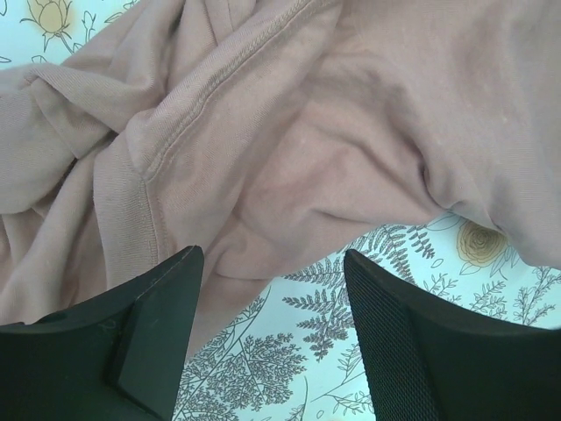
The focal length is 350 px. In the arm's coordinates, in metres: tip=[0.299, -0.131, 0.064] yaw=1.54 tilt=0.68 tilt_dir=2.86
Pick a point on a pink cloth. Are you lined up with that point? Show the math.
Pink cloth: pixel (258, 132)
Where the gripper would land if it went straight down: (259, 235)
Error right in the image: about -0.004 m
Error up in the image: about 0.052 m
Image right, in the arm's axes = (cos(yaw), sin(yaw)) = (cos(1.54), sin(1.54)) = (0.031, 1.000)
Image up, in the arm's axes = (-sin(yaw), cos(yaw)) = (-1.000, 0.031)
Move = error right * image right + error up * image up = -0.004 * (0.031, 1.000) + 0.052 * (-1.000, 0.031) = (-0.052, -0.002) m
New position = tip + move = (0.299, -0.131) + (-0.052, -0.002) = (0.247, -0.133) m
Distance to move = sqrt((-0.052)^2 + (-0.002)^2) = 0.052 m
Lined up (within 0.02 m)? 0.052 >= 0.02, so no
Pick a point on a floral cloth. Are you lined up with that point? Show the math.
Floral cloth: pixel (287, 361)
Where the gripper would land if it went straight down: (259, 235)
Error right in the image: about 0.021 m
Error up in the image: about -0.093 m
Image right, in the arm's axes = (cos(yaw), sin(yaw)) = (cos(1.54), sin(1.54)) = (0.031, 1.000)
Image up, in the arm's axes = (-sin(yaw), cos(yaw)) = (-1.000, 0.031)
Move = error right * image right + error up * image up = 0.021 * (0.031, 1.000) + (-0.093) * (-1.000, 0.031) = (0.094, 0.018) m
New position = tip + move = (0.299, -0.131) + (0.094, 0.018) = (0.393, -0.113) m
Distance to move = sqrt(0.094^2 + 0.018^2) = 0.096 m
Lined up (within 0.02 m)? 0.096 >= 0.02, so no
